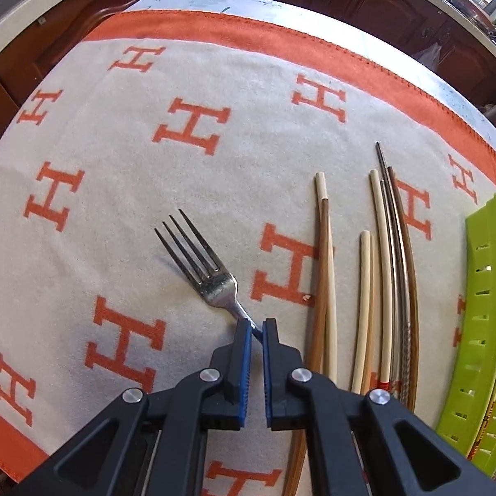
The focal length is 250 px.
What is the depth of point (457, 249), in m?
0.173
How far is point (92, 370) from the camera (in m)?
0.115
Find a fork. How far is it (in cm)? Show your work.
Location: (214, 283)
Opposite edges: (197, 292), (227, 269)
Size in pixels = √((227 − 197)² + (292 − 269)²) = 38 px
Real size ≈ 2.1 cm
Depth = focal length × real size / size in pixels = 250 × 2.1 / 38 = 13.8 cm
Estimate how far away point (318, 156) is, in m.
0.163
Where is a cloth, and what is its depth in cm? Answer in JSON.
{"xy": [214, 116], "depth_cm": 15.7}
